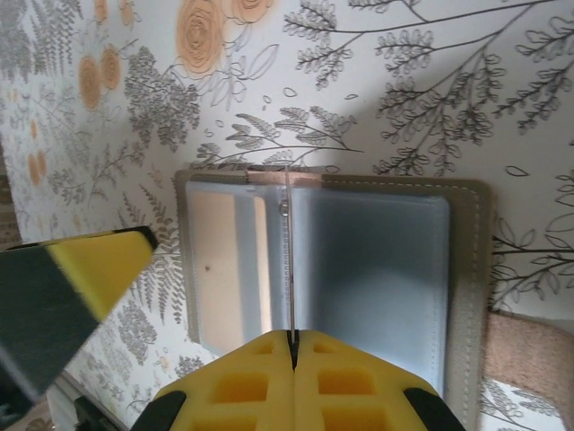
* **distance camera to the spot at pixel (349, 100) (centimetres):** 12.6
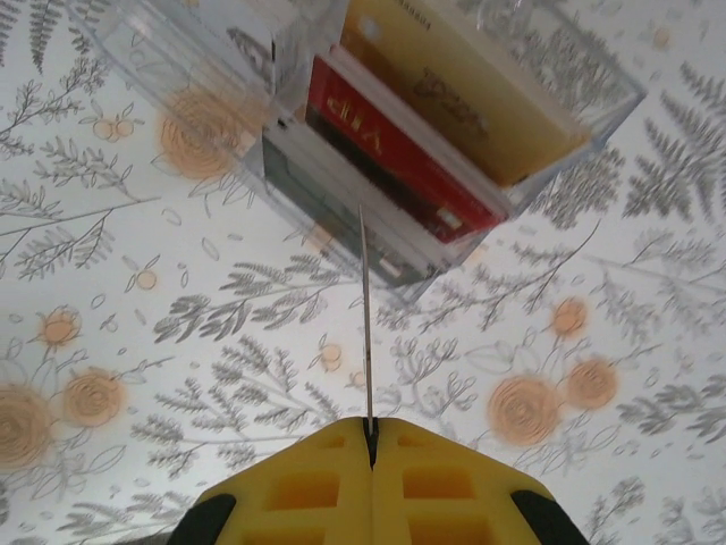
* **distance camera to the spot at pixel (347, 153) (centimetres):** 19.0
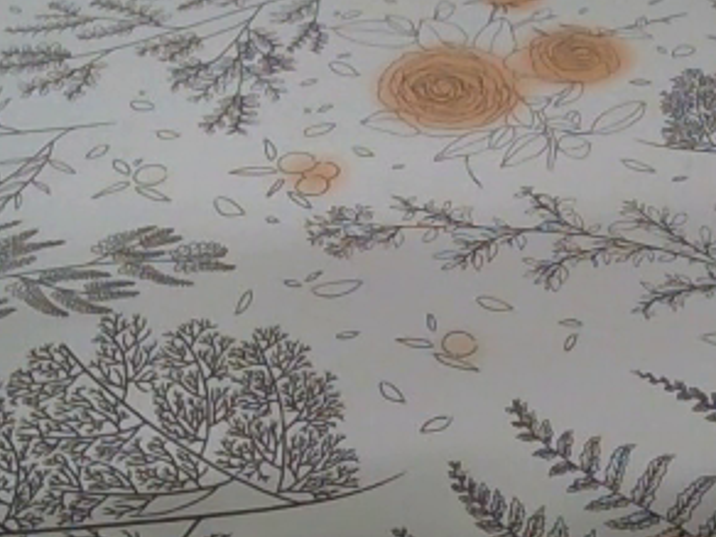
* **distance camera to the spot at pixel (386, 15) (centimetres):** 29.9
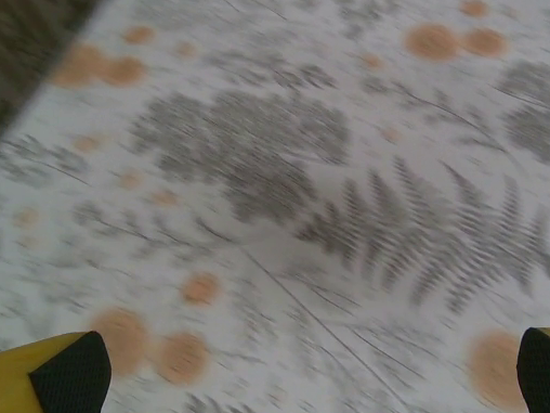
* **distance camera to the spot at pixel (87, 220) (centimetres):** 28.2
